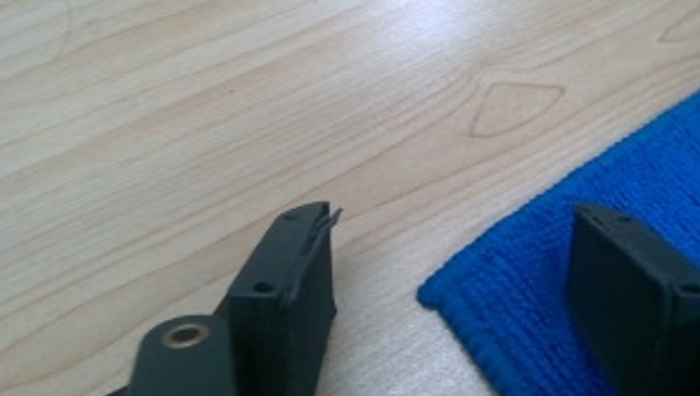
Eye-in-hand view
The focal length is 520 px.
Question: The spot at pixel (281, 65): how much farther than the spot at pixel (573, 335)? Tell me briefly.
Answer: 2.5 inches more distance.

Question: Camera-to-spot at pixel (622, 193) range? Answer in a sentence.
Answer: It's 4.0 inches away.

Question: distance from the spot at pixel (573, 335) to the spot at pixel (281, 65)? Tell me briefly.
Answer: About 4.1 inches, straight-line.

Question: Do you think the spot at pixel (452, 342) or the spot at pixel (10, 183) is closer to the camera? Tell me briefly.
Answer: The spot at pixel (452, 342), by the look of it.

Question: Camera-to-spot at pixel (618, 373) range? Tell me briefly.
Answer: Around 2.9 inches.

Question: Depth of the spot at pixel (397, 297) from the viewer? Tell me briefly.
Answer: About 4.3 inches.

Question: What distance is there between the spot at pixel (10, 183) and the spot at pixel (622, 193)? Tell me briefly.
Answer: Around 5.6 inches.

